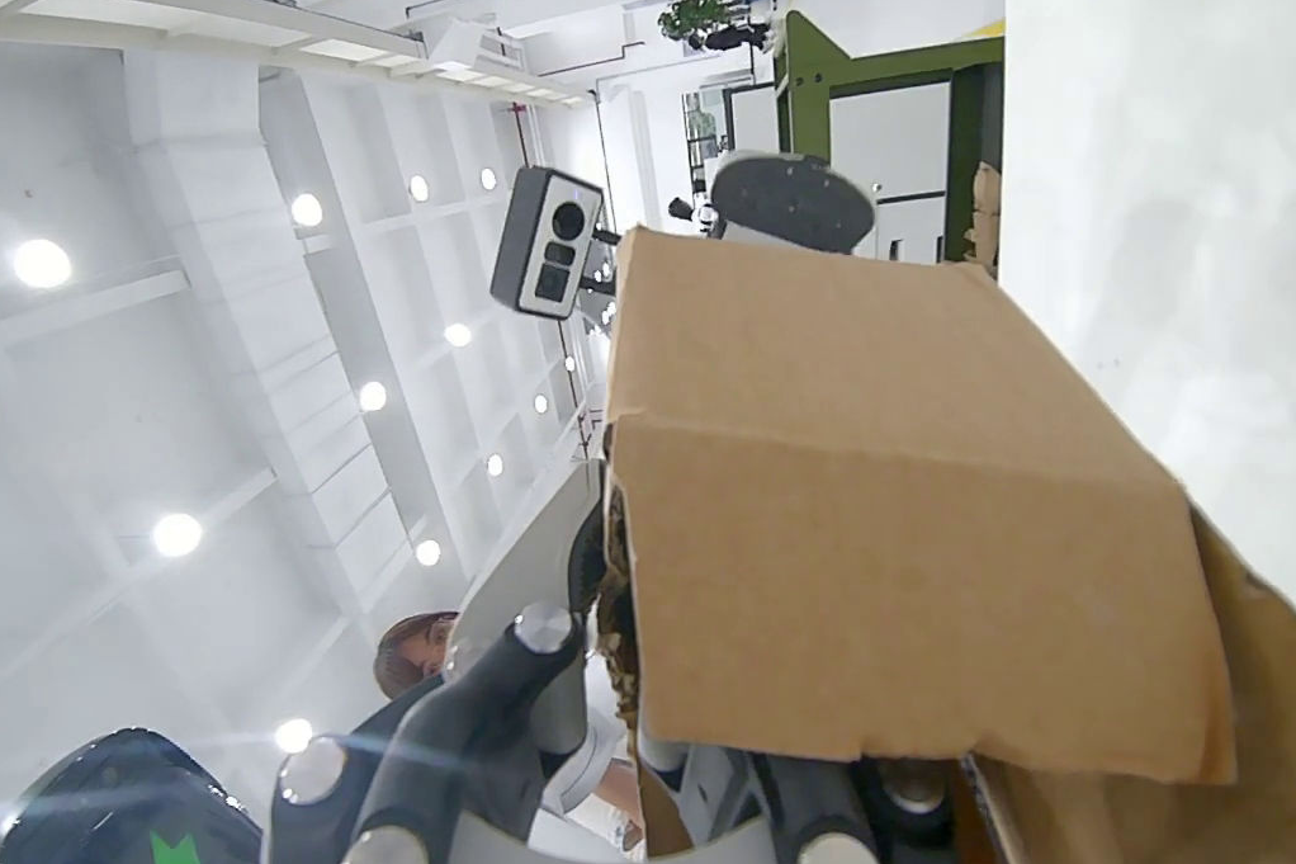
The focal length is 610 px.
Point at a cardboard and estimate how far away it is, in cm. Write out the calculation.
Position in the image: (895, 537)
Edge pixels: (616, 486), (1190, 523)
Size in the image = sqrt((1190 - 616)^2 + (523 - 486)^2) = 575 px
True size: about 6.8 cm
Depth = focal length * true size / size in the image = 610 * 6.8 / 575 = 7.2 cm
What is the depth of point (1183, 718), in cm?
6.0
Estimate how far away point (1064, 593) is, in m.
0.067
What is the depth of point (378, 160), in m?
5.005
